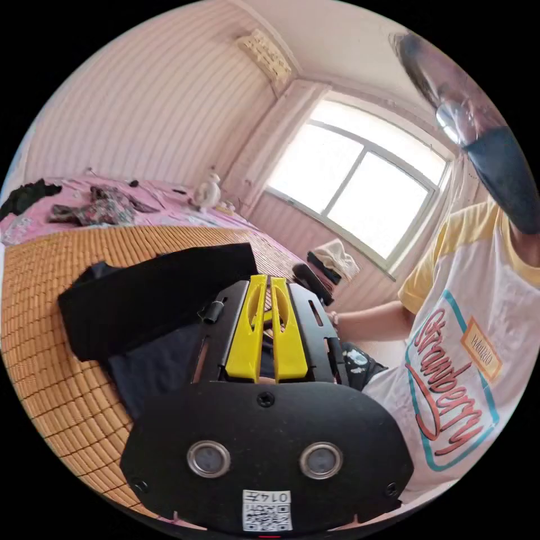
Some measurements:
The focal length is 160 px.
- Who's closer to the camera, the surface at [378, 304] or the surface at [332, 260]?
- The surface at [332, 260]
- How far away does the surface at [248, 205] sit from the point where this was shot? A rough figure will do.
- About 6 ft
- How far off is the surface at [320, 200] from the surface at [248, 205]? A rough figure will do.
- About 3 ft
